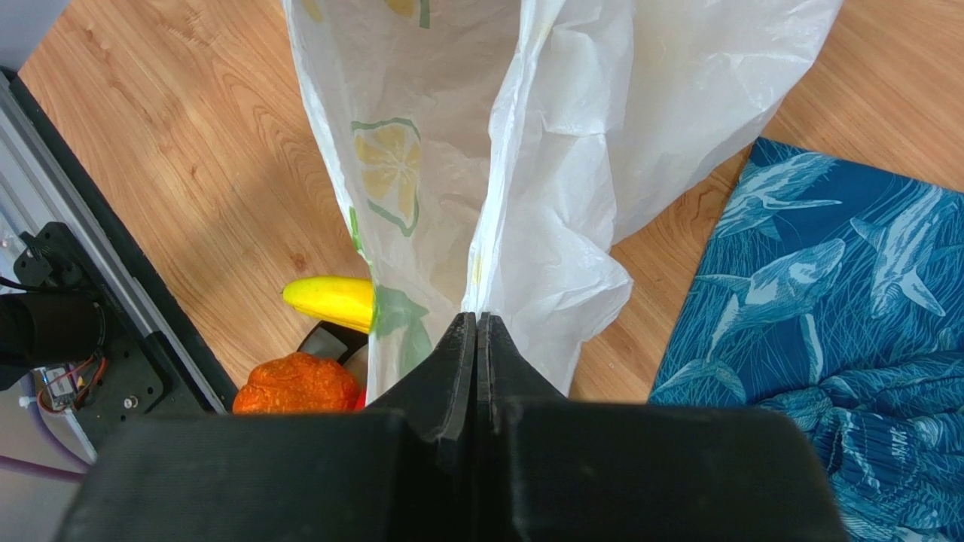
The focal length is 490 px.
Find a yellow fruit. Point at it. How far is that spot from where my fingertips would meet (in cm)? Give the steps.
Where the fingertips would meet: pixel (473, 325), depth ≈ 14.9 cm
Yellow fruit: pixel (329, 298), depth ≈ 28.2 cm
Forward = object depth - fingertip depth = 28.2 - 14.9 = 13.3 cm
Right of the fingertips ≈ -8.4 cm
Down from the fingertips ≈ 0.0 cm
Distance = √(forward² + right² + down²) = √(13.3² + (-8.4)² + 0.0²) = 15.7 cm
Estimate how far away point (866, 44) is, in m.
0.286
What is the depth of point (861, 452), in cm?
25.4
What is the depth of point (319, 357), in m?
0.358
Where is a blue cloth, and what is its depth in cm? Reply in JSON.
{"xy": [818, 333], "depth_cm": 28.8}
